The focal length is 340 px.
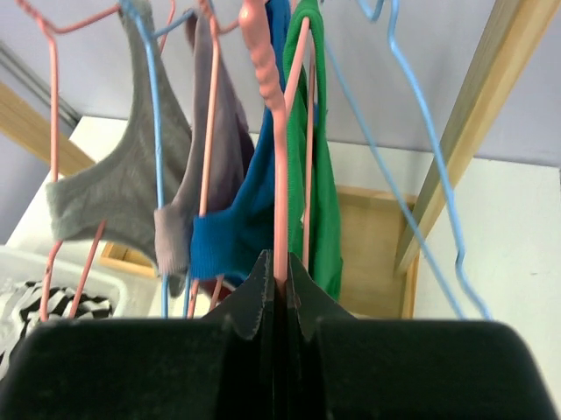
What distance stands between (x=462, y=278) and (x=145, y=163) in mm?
522

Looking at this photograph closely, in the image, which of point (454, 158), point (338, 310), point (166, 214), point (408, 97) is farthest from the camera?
point (408, 97)

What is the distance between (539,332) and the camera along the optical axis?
0.530 metres

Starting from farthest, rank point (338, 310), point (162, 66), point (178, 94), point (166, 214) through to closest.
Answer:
point (178, 94) > point (162, 66) > point (166, 214) > point (338, 310)

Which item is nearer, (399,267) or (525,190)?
(399,267)

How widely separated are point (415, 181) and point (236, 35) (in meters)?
0.424

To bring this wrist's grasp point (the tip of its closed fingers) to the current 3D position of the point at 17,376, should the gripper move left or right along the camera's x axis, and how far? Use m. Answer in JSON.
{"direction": "left", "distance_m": 0.022}

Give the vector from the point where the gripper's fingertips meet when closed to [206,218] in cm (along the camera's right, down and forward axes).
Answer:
(-5.0, -1.6, 7.8)

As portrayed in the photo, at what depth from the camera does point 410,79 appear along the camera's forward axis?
1.768 ft

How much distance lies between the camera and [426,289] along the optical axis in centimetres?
58.4

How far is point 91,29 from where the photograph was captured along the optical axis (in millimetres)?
617

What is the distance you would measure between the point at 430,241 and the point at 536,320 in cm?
19.8

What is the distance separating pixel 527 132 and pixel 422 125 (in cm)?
17.2

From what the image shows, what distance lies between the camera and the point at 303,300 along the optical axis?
9.1 centimetres

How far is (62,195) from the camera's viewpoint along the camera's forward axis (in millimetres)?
261

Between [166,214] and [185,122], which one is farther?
[185,122]

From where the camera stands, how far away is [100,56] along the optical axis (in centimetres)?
67.9

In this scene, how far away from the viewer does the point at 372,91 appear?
589 mm

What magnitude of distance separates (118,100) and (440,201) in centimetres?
77.1

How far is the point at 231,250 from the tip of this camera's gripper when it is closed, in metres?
0.100

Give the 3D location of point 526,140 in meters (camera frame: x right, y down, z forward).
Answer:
(0.431, -0.131, 0.603)

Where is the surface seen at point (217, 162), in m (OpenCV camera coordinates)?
(-0.061, -0.047, 0.314)

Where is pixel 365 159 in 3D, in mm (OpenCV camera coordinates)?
(171, -113, 717)

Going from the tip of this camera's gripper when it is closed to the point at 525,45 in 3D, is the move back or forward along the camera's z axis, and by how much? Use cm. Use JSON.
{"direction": "forward", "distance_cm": 2.3}

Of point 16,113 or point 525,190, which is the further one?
point 525,190

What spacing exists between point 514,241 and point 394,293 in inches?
9.16

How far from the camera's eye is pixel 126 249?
0.692 m
